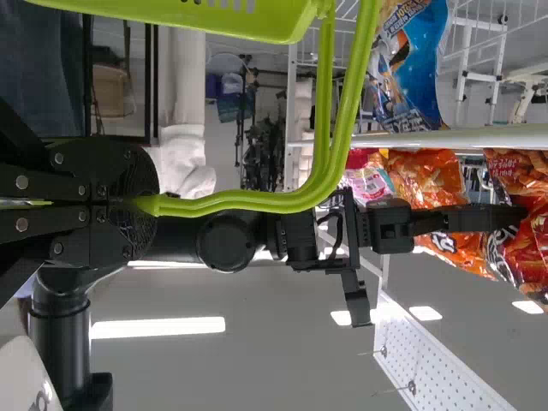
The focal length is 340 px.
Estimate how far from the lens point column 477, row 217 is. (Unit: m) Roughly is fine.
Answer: 0.36 m.
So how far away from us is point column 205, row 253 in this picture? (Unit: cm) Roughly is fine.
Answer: 40 cm.
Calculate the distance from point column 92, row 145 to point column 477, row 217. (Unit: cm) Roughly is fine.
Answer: 37 cm.
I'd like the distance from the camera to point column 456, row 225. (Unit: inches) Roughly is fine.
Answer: 14 in.
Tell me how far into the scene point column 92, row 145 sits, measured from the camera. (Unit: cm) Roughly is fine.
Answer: 13 cm.
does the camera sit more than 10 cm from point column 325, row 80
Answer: Yes.
